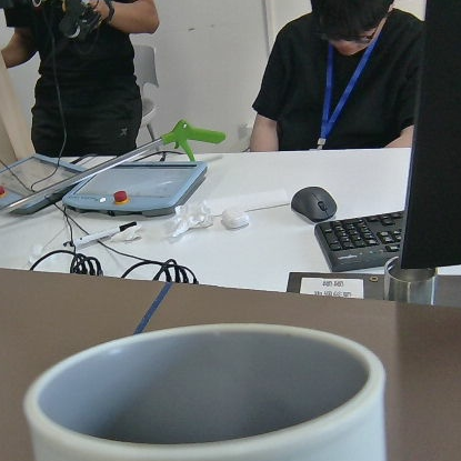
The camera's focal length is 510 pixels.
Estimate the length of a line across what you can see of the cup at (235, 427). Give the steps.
Physical size ≈ 7.9 cm
Edges: (30, 427), (383, 427)
Size in pixels = 383 - 30 = 353 px
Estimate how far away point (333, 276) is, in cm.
70.8
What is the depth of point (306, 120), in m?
1.47
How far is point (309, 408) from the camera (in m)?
0.15
